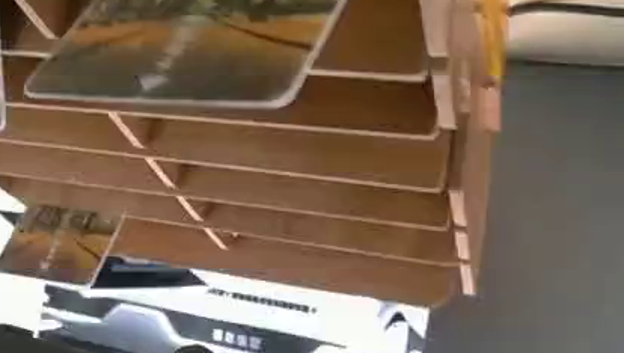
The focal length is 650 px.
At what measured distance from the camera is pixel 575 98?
0.368 m

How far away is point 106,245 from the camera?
0.267 metres

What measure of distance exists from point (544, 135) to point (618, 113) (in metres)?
0.040

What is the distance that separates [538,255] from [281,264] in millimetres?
145

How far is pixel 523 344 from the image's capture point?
12.44 inches

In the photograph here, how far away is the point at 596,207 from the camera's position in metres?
0.337

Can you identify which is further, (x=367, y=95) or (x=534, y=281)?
(x=534, y=281)

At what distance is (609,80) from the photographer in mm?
368

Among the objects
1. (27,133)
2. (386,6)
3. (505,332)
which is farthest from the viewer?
(505,332)

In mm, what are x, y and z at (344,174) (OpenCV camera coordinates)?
(9, 0, 186)

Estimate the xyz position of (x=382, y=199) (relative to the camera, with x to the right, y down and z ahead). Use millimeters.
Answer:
(22, 8, 208)

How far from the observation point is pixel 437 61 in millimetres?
137

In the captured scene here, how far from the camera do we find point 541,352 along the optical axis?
0.313 metres

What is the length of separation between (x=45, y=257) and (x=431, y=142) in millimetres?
178

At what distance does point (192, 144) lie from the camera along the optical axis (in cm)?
20.8

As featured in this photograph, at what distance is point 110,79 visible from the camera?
115 mm

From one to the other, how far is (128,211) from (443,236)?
5.15 inches

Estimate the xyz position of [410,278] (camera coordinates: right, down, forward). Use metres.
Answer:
(0.037, 0.039, 0.248)

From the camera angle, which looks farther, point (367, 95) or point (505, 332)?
point (505, 332)

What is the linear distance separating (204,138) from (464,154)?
8.0cm

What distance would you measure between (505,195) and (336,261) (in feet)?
0.442

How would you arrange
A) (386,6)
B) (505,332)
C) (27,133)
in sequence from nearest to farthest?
(386,6) → (27,133) → (505,332)
